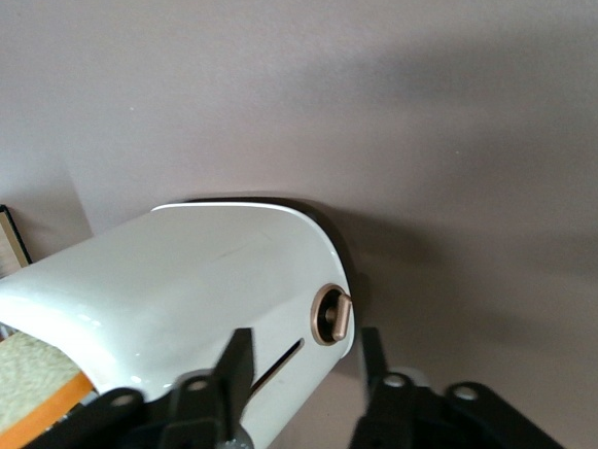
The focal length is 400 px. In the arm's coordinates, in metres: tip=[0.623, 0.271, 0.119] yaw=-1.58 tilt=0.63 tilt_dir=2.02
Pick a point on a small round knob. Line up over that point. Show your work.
Small round knob: pixel (335, 315)
Spot straight below the gripper: (423, 224)
Error right in the image ~ -0.039 m
Error up in the image ~ -0.057 m
Image right, in the arm's axes = (cos(yaw), sin(yaw)) = (cos(-1.58), sin(-1.58)) = (-0.009, -1.000)
Image up, in the arm's axes = (-sin(yaw), cos(yaw)) = (1.000, -0.009)
Move = error right * image right + error up * image up = -0.039 * (-0.009, -1.000) + (-0.057) * (1.000, -0.009) = (-0.057, 0.040) m
Target = tip + move = (0.623, 0.271) + (-0.057, 0.040) = (0.566, 0.311) m
Length of the move = sqrt((-0.057)**2 + 0.040**2) = 0.070 m
Lined up before moving (within 0.02 m)? 0.070 >= 0.02, so no
